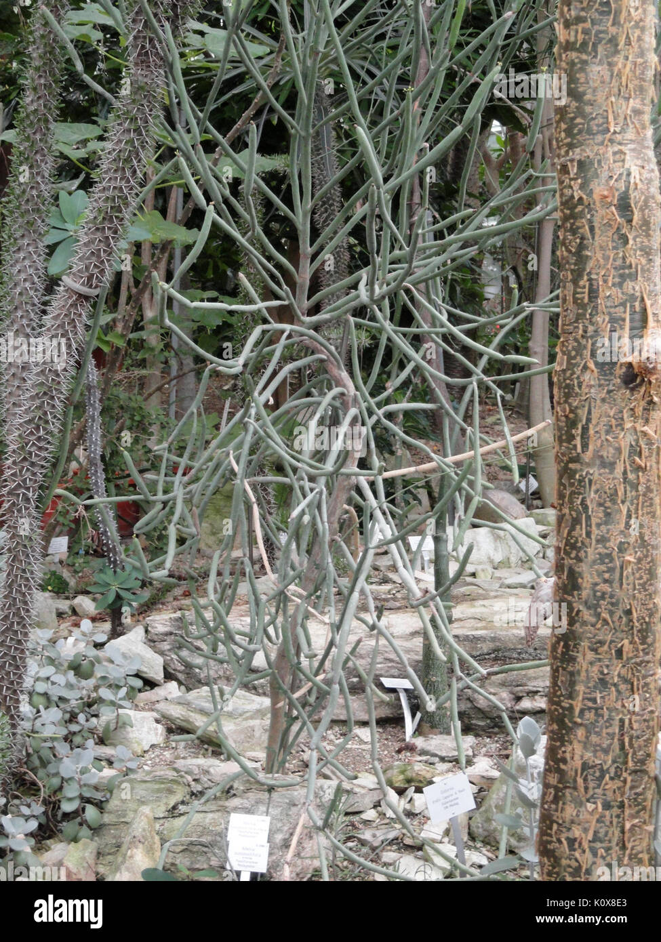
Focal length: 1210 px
Q1. Depth estimate for the plant label sign at (248, 843), please.
Options: 3.79 m | 2.20 m
A1. 2.20 m

Q2. check: width of the spiny cactus trunk at (328, 215) < 0.05 m?
Options: Yes | No
A2. No

Q3. What's the actual width across the plant label sign at (248, 843)?
Options: 0.13 m | 0.07 m
A3. 0.07 m

Q4. Give the 3D distance separating the spiny cactus trunk at (328, 215) and the plant label sign at (248, 843).
Options: 1.11 m | 2.31 m
A4. 2.31 m

